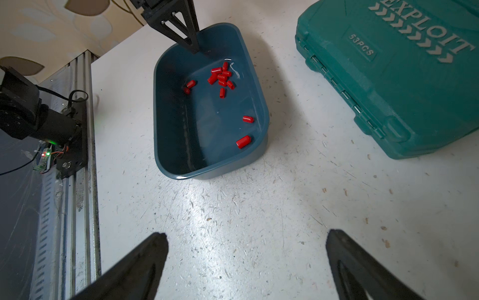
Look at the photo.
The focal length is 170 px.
Does the green case located at 388,77 appear on the right-hand side relative to the gripper? True or false? Answer: true
Is the green case located at 388,77 still farther away than 8 centimetres along the line the tool tip is pointing? True or false? Answer: true
To aim the TCP right at the green case located at 388,77, is that up or down in the image? Answer: up
